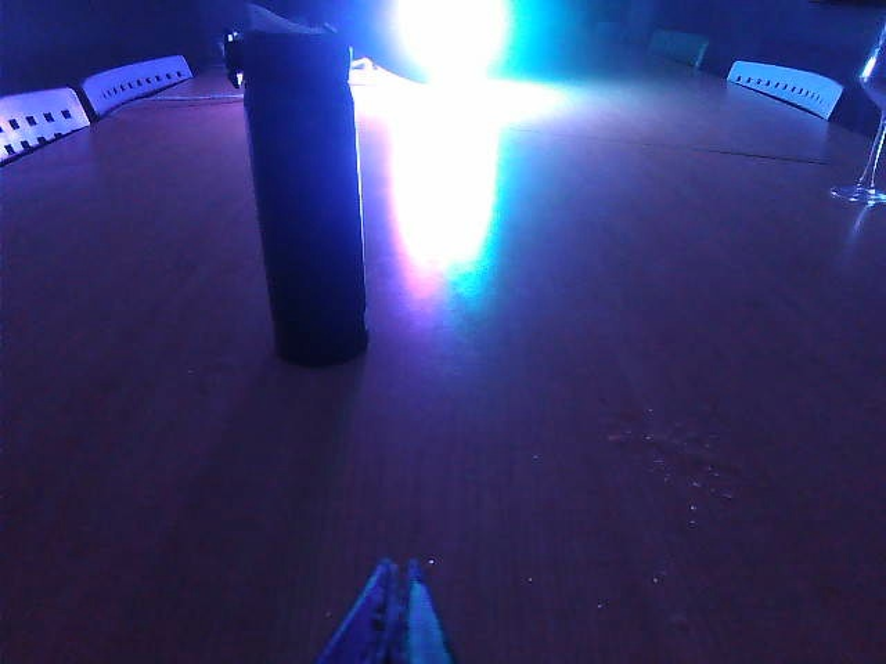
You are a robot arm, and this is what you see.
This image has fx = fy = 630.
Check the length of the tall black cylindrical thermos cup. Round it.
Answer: 21 cm
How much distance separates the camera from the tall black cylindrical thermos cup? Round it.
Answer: 34 cm
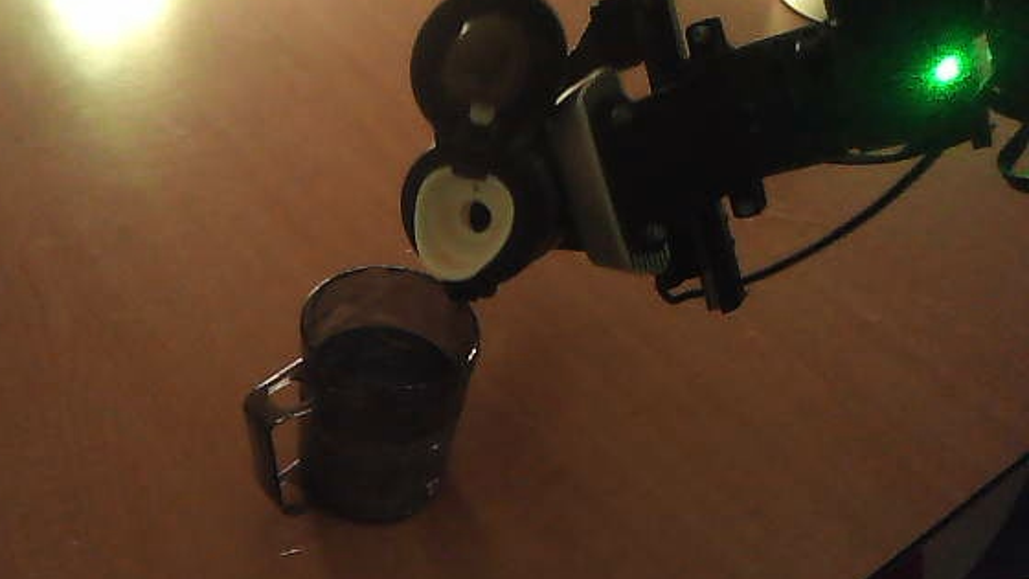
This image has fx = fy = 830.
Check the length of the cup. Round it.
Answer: 12 cm
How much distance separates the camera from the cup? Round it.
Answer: 35 cm
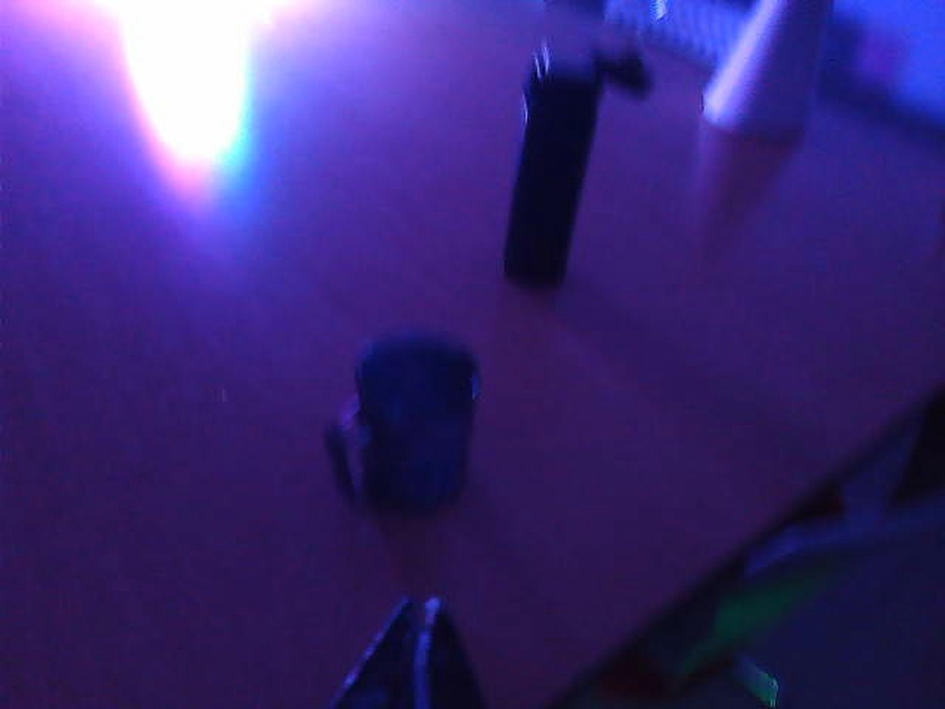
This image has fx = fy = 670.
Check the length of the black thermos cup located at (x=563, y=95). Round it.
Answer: 21 cm
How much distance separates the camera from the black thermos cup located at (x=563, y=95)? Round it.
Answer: 56 cm
